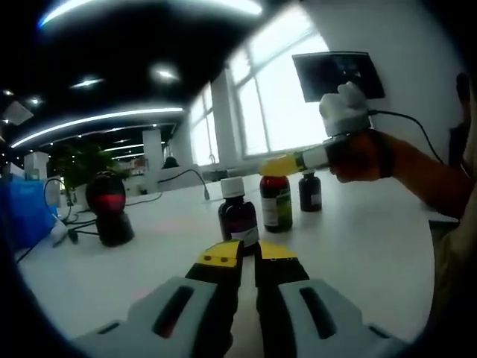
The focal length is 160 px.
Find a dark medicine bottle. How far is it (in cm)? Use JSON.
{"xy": [237, 216], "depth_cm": 17.8}
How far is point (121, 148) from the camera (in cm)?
390.9
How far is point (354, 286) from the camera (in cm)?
8.8
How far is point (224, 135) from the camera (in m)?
2.580
